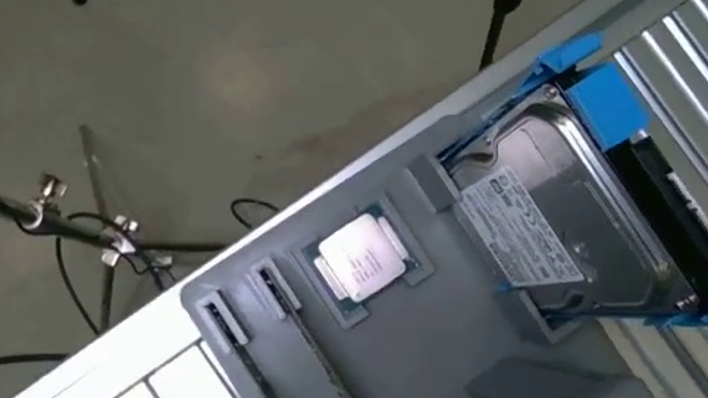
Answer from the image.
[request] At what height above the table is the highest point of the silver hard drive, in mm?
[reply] ~155 millimetres
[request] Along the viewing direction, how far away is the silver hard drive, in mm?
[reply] ~248 millimetres
